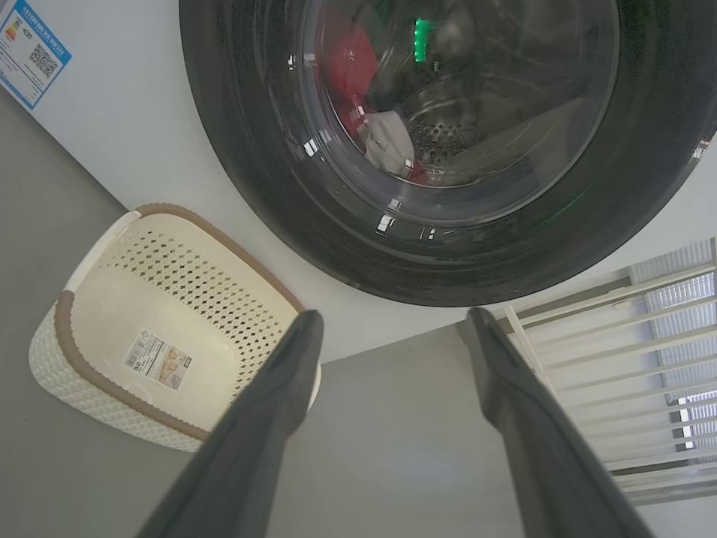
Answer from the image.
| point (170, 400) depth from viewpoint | 18.9 inches |
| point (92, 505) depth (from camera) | 15.2 inches |
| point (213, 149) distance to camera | 15.5 inches |
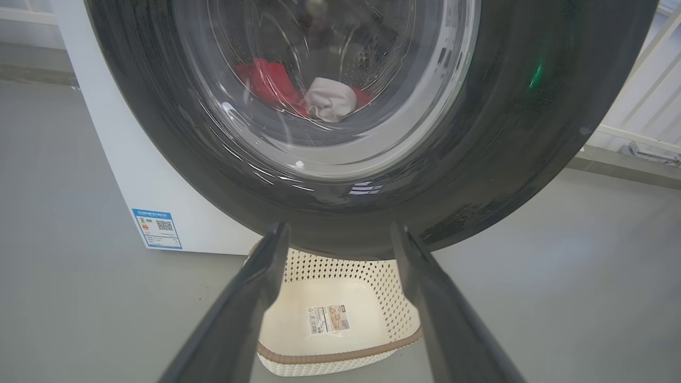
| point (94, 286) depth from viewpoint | 18.2 inches |
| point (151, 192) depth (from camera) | 17.2 inches |
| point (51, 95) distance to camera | 32.7 inches |
